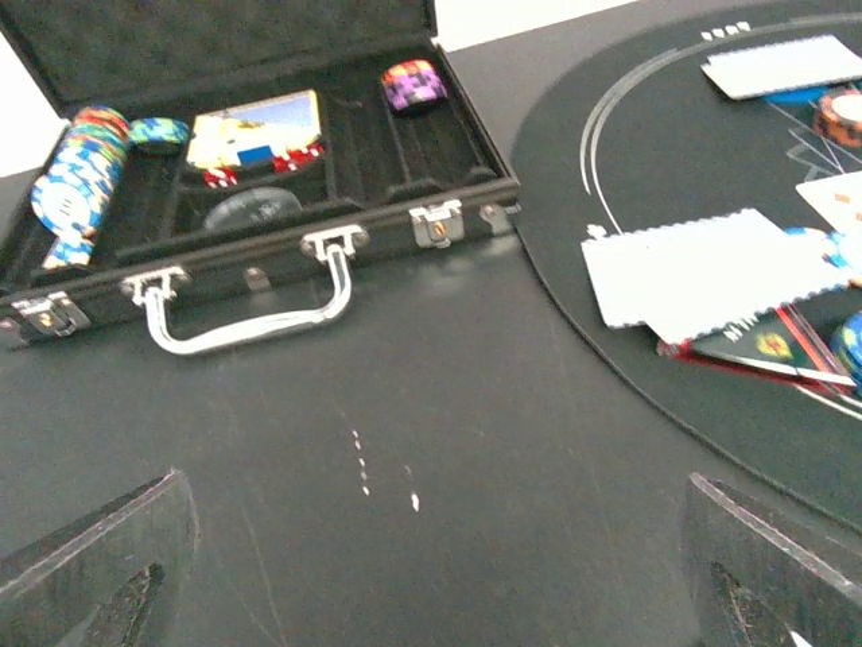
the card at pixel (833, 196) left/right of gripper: right
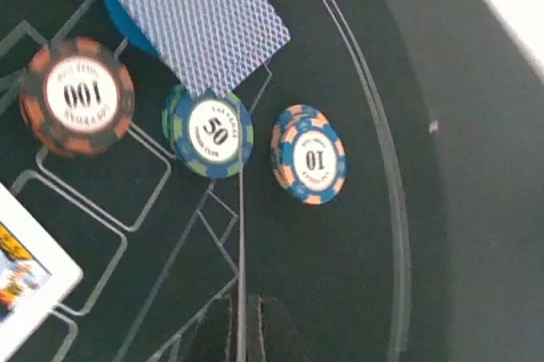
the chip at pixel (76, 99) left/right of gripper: left
